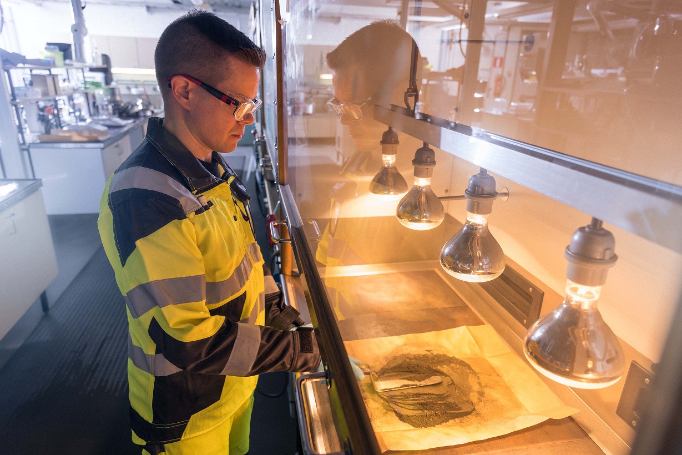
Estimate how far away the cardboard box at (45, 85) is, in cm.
510.9
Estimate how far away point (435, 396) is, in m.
1.021
